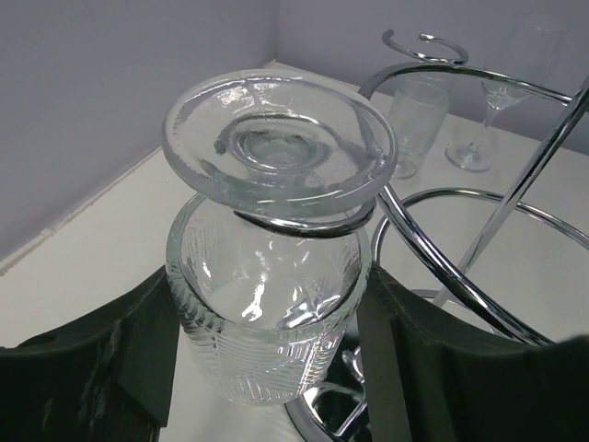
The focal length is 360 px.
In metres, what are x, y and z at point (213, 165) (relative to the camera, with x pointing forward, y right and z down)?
(0.090, -0.021, -0.015)

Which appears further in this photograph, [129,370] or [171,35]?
[171,35]

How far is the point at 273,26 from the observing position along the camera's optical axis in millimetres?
684

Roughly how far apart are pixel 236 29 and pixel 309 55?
0.658ft

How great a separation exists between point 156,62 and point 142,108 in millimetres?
58

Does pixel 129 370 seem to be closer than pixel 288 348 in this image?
Yes

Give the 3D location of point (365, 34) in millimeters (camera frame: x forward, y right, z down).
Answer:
(656, 126, -350)

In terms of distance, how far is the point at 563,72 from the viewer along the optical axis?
0.580m

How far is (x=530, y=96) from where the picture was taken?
61.8 centimetres

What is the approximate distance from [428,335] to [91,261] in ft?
1.160

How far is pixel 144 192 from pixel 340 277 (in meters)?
0.361

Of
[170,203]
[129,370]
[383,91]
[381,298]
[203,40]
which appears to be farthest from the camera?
[383,91]

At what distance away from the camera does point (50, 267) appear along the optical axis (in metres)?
0.336

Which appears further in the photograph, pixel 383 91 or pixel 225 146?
pixel 383 91

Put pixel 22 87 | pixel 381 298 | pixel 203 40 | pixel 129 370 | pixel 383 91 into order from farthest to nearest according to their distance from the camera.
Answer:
pixel 383 91
pixel 203 40
pixel 22 87
pixel 381 298
pixel 129 370

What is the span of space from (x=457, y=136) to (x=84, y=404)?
0.652 metres

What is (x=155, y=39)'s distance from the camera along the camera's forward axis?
0.415 meters

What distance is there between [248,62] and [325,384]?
1.854ft

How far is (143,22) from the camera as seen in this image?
38.7cm

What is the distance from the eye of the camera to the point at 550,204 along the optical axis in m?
0.505

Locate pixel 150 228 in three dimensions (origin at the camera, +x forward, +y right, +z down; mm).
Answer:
(384, -156, 4)

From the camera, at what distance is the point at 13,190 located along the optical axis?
324mm

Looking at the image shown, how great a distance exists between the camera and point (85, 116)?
1.200ft
